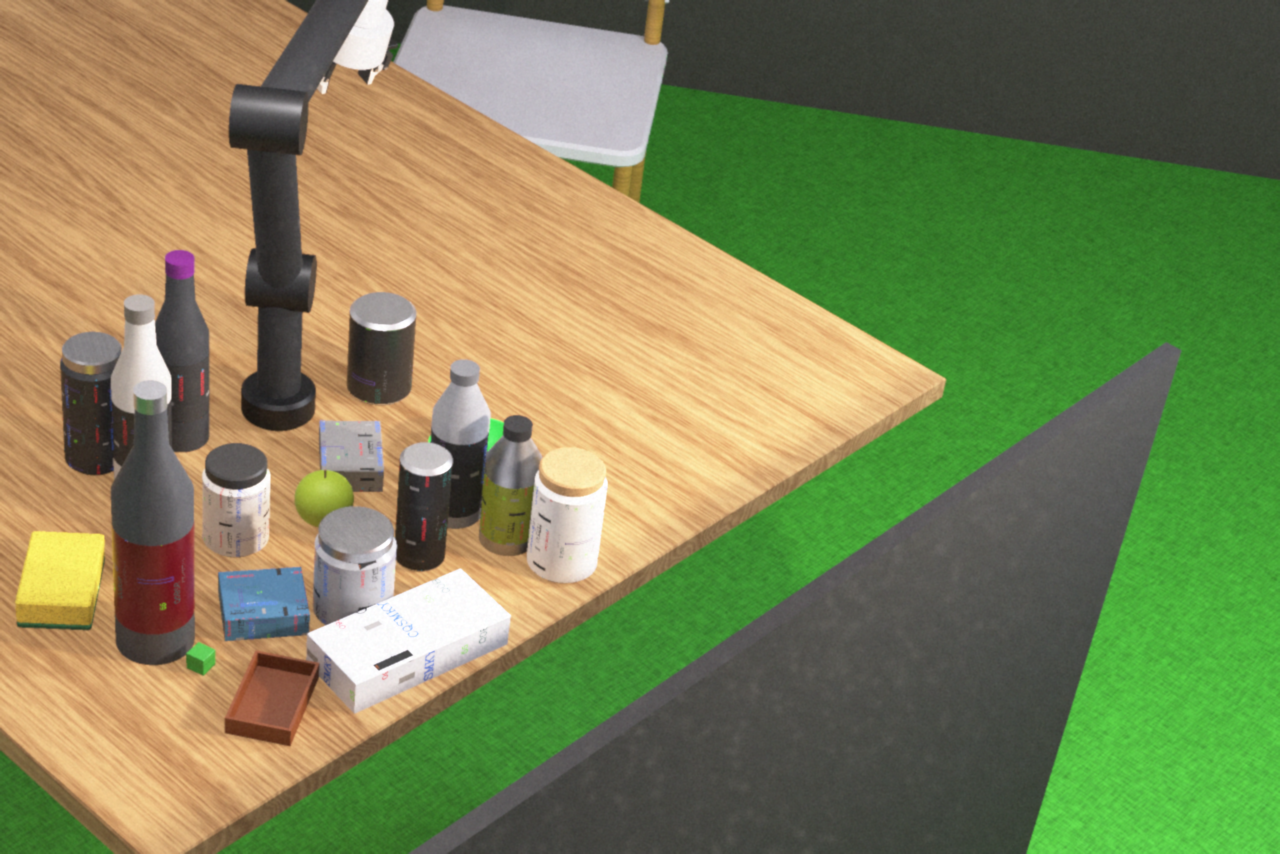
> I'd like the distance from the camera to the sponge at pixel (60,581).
approx. 2.22 m
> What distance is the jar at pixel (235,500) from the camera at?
approx. 2.28 m
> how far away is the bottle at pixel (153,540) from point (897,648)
approx. 0.75 m
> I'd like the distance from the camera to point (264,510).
approx. 2.31 m
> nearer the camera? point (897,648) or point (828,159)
point (897,648)
